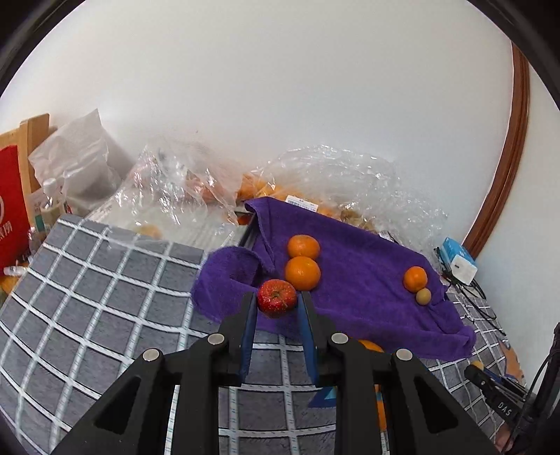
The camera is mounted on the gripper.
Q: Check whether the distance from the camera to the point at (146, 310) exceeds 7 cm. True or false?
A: True.
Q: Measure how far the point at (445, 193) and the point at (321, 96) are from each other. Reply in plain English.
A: The distance of the point at (445, 193) from the point at (321, 96) is about 42.7 cm.
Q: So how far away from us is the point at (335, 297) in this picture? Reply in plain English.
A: Relative to the camera, the point at (335, 297) sits at a depth of 23.8 cm.
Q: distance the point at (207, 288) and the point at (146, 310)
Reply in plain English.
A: A string stretched from the point at (207, 288) to the point at (146, 310) would measure 6.1 cm.
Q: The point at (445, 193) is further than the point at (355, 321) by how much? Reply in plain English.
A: Depth-wise, the point at (445, 193) exceeds the point at (355, 321) by 28.6 cm.
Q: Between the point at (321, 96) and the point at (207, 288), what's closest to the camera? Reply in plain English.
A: The nearer to the camera, of the point at (321, 96) and the point at (207, 288), is the point at (207, 288).
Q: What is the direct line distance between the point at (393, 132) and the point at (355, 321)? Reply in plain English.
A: A string stretched from the point at (393, 132) to the point at (355, 321) would measure 43.6 cm.
